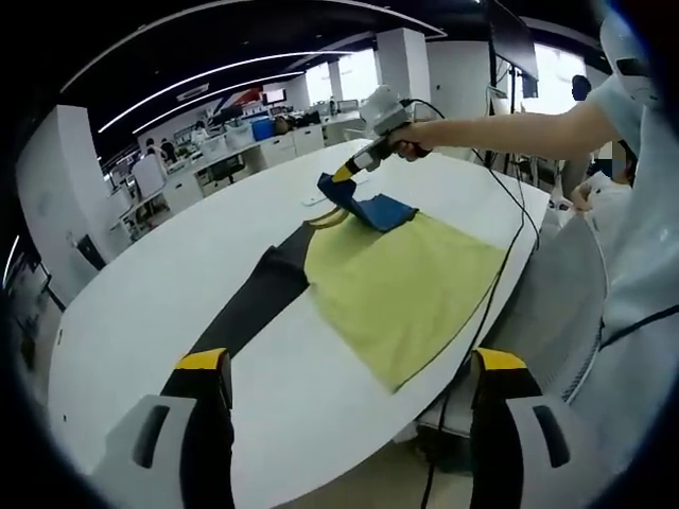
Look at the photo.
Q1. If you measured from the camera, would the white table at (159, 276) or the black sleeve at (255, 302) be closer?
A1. The black sleeve

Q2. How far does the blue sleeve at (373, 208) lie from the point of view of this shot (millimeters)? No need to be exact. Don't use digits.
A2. Five hundred ninety-two millimetres

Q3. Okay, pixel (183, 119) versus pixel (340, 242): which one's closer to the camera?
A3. Pixel (340, 242)

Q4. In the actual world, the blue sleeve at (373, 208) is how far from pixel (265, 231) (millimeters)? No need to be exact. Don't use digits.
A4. Three hundred two millimetres

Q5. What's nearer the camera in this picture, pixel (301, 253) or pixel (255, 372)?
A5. Pixel (255, 372)

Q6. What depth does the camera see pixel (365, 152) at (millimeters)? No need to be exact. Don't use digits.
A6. Three hundred thirty-eight millimetres

